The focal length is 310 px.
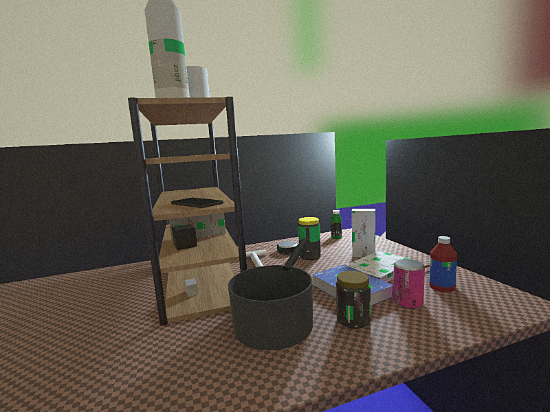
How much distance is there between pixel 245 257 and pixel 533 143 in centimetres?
94.2

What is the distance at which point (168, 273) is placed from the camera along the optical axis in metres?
1.12

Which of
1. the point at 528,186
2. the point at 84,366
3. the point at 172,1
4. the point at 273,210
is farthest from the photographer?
the point at 273,210

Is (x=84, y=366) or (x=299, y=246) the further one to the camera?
(x=299, y=246)

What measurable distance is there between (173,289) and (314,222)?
53.6cm

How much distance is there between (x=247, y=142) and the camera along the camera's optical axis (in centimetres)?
155.3

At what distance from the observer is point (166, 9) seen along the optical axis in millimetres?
750

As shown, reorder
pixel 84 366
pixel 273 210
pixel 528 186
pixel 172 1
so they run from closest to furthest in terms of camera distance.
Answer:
pixel 84 366 → pixel 172 1 → pixel 528 186 → pixel 273 210

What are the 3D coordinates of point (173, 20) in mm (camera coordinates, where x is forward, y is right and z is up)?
(762, -253, 464)

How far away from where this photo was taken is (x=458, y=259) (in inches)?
48.82

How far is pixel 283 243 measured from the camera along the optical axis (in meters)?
1.27

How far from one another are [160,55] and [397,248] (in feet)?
3.47

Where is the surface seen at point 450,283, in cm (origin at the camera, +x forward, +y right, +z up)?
(85.0, 48.9, -21.5)

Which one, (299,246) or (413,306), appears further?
(299,246)

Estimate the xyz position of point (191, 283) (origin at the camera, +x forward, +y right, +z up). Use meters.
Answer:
(0.905, -0.247, -0.229)

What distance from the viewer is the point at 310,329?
70.4 centimetres

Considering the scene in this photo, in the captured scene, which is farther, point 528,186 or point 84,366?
point 528,186

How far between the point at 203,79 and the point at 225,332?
2.269 feet

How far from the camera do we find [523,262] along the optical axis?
1006 mm

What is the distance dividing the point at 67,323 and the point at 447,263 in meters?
1.04

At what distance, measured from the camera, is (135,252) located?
4.792ft

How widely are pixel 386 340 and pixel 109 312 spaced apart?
0.73 metres

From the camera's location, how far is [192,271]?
1088 mm
